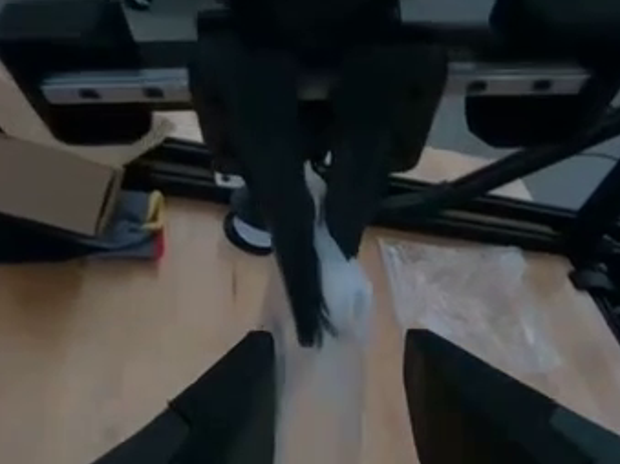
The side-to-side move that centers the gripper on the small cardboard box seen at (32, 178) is 8 in left.
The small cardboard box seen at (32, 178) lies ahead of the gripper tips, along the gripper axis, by 12 in.
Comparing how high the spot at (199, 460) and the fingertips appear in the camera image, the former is lower.
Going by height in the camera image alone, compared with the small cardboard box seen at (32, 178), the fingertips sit lower.
